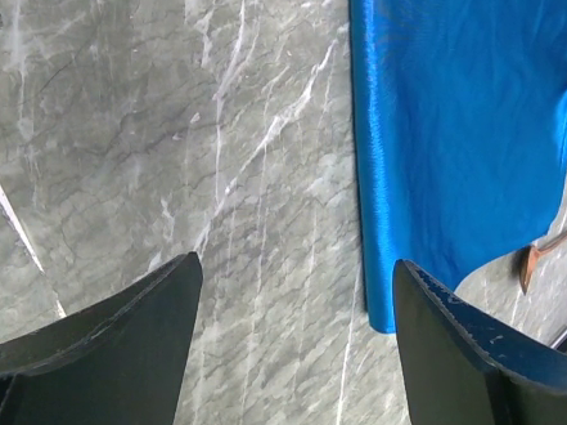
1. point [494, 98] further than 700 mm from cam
No
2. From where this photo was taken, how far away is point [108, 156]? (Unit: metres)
Its depth is about 0.200 m.
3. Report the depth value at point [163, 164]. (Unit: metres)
Its depth is about 0.214 m.
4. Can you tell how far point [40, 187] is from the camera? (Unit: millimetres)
189 mm from the camera.
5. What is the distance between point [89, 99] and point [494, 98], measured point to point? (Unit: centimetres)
Just about 26.1 cm.
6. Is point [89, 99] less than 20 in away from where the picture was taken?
Yes
